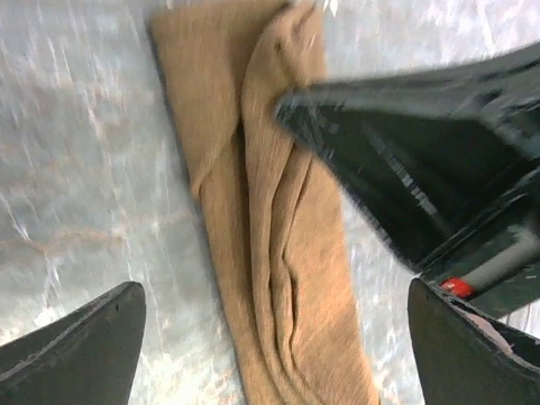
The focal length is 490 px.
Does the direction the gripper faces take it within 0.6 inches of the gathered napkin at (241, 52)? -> no
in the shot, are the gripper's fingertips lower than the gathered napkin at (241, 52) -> yes
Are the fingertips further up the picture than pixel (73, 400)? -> yes
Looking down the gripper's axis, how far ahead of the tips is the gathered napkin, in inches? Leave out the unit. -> 3.9
